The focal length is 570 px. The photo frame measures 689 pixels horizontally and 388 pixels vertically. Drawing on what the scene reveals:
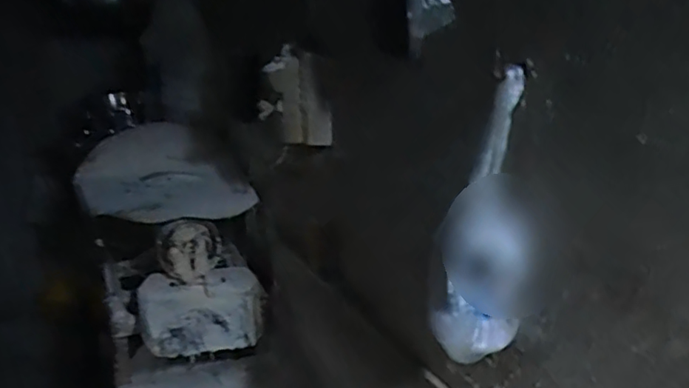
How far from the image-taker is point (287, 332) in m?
1.049

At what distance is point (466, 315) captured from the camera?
1.547 feet

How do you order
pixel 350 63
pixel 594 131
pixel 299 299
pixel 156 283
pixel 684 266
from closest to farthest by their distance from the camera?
1. pixel 684 266
2. pixel 594 131
3. pixel 350 63
4. pixel 299 299
5. pixel 156 283

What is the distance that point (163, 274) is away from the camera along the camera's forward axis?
43.47 inches

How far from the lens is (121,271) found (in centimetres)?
123.2

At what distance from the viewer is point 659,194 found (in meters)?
0.404

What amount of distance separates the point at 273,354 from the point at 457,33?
704 mm

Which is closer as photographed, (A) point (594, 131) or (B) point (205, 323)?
(A) point (594, 131)

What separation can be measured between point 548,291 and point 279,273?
700 mm

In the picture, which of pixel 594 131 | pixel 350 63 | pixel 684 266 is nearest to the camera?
pixel 684 266

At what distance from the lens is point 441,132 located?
758mm

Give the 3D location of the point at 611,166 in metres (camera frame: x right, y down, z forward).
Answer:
(0.200, -0.020, 0.429)

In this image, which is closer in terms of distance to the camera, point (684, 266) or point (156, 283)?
point (684, 266)

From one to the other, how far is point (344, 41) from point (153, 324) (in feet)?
2.078

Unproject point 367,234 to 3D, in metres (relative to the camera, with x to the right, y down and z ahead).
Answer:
(0.035, 0.061, 0.869)

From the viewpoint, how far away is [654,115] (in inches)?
15.87

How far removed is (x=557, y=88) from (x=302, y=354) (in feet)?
2.335

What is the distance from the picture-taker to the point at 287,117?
852mm

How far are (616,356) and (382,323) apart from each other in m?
0.436

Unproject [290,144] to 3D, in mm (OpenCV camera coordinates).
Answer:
(-83, -76, 875)

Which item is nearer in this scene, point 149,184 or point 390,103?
point 390,103

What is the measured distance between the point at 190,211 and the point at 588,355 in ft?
2.642

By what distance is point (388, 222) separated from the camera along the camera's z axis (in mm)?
838
